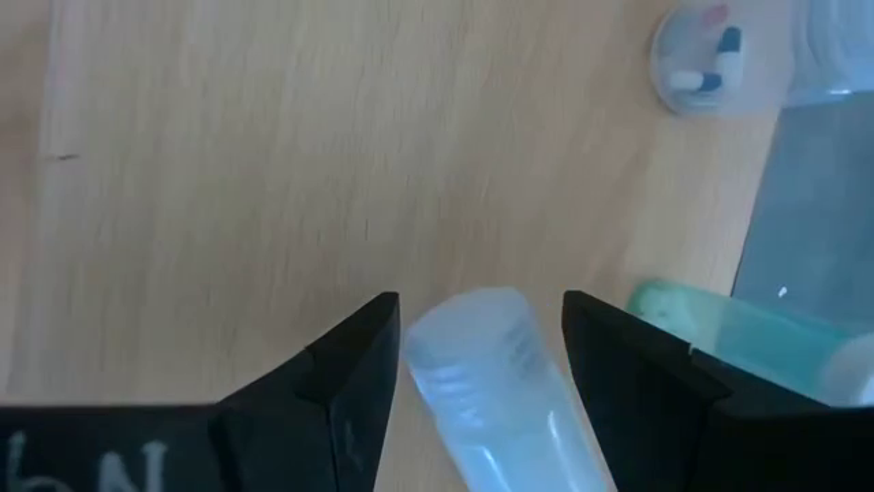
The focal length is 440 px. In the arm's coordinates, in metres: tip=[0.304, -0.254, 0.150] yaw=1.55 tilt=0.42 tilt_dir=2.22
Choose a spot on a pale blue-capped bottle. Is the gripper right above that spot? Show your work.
Pale blue-capped bottle: at (471, 358)
Spot straight below the gripper: (459, 309)
Error right in the picture ≈ 0.002 m
Error up in the picture ≈ -0.013 m
Picture right, in the arm's axes = (cos(yaw), sin(yaw)) = (cos(1.55), sin(1.55)) = (0.021, 1.000)
Picture up, in the arm's axes = (-sin(yaw), cos(yaw)) = (-1.000, 0.021)
Move = error right * picture right + error up * picture up = 0.002 * (0.021, 1.000) + (-0.013) * (-1.000, 0.021) = (0.013, 0.002) m
Target = tip + move = (0.304, -0.254) + (0.013, 0.002) = (0.317, -0.252) m
Distance to move = sqrt(0.013^2 + 0.002^2) = 0.013 m
Lined up (within 0.02 m)? 0.013 < 0.02, so yes
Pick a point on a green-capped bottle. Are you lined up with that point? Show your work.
Green-capped bottle: at (710, 335)
Spot straight below the gripper: (459, 309)
Error right in the picture ≈ 0.065 m
Error up in the picture ≈ -0.007 m
Picture right, in the arm's axes = (cos(yaw), sin(yaw)) = (cos(1.55), sin(1.55)) = (0.021, 1.000)
Picture up, in the arm's axes = (-sin(yaw), cos(yaw)) = (-1.000, 0.021)
Move = error right * picture right + error up * picture up = 0.065 * (0.021, 1.000) + (-0.007) * (-1.000, 0.021) = (0.008, 0.065) m
Target = tip + move = (0.304, -0.254) + (0.008, 0.065) = (0.312, -0.189) m
Distance to move = sqrt(0.008^2 + 0.065^2) = 0.065 m
Lined up (within 0.02 m)? 0.065 >= 0.02, so no
